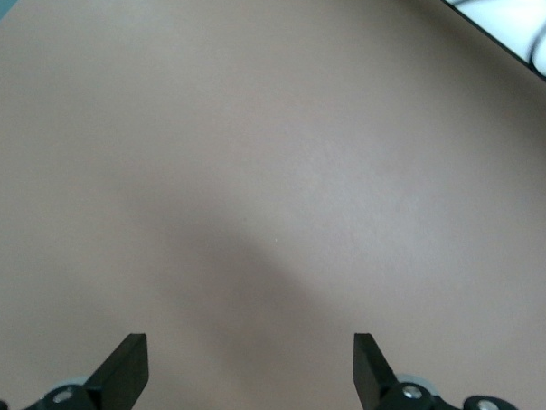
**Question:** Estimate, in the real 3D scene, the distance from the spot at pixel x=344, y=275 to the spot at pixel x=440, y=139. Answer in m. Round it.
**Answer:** 0.19 metres

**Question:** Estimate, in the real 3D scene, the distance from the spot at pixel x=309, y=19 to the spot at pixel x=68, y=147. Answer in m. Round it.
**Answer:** 0.34 metres

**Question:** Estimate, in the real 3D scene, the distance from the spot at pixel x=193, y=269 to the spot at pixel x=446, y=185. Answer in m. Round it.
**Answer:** 0.30 metres

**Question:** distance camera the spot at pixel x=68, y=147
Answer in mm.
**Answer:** 441 millimetres

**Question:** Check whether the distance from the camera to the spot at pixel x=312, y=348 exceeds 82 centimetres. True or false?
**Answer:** false

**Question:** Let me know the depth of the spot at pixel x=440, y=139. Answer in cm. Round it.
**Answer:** 39 centimetres

